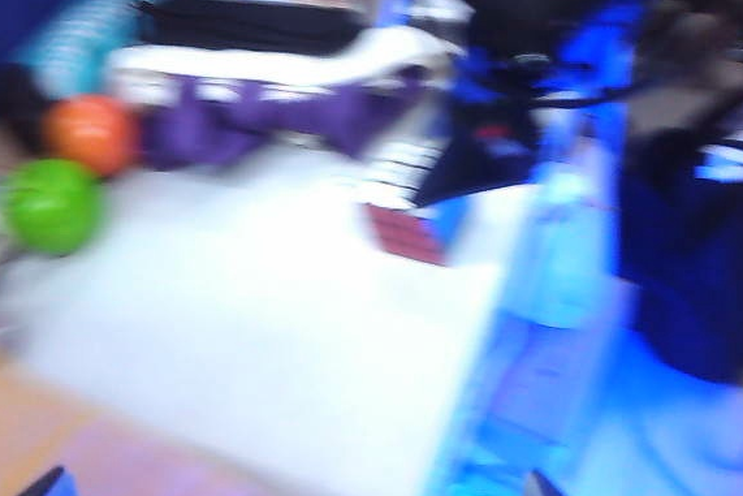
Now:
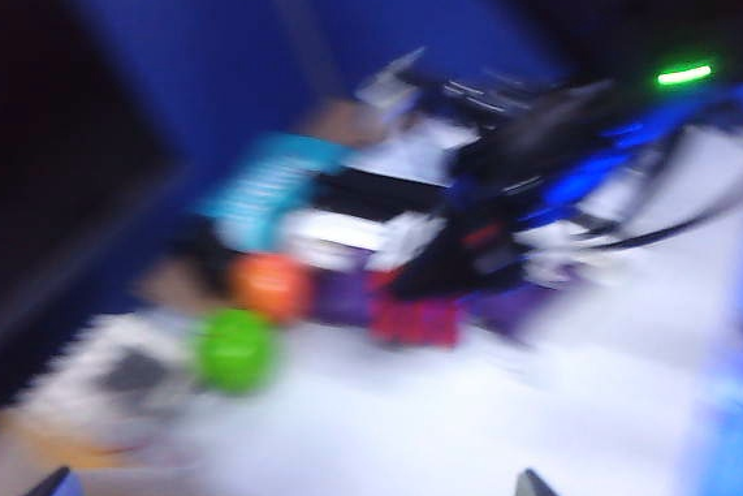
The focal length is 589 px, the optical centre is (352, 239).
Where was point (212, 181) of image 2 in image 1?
[25, 25]
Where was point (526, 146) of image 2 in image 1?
moved
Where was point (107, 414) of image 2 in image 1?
out of view
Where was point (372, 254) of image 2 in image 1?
[199, 84]
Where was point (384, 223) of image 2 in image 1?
[214, 48]
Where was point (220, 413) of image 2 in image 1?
[42, 276]
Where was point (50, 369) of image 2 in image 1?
out of view
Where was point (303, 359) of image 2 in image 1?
[136, 211]
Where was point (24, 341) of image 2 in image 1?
out of view
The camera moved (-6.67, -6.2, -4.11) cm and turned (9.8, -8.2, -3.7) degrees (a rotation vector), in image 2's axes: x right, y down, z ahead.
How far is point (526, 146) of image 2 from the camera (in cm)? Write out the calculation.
Match in image 1: it moved, so can't triangulate
Depth by eye: about 29.9 cm
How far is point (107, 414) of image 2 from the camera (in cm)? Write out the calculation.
Match in image 1: out of view, so can't triangulate
Depth by eye: about 56.4 cm
